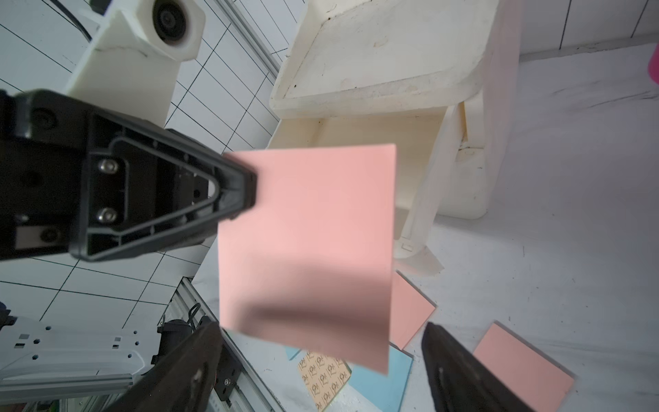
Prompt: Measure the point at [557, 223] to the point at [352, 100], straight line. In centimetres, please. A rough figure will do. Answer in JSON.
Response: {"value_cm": 31}

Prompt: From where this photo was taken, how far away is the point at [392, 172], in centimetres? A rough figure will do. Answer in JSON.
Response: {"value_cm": 8}

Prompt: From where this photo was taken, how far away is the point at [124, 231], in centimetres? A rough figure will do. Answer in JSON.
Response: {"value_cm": 10}

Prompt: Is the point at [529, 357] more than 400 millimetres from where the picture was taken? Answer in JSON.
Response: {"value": false}

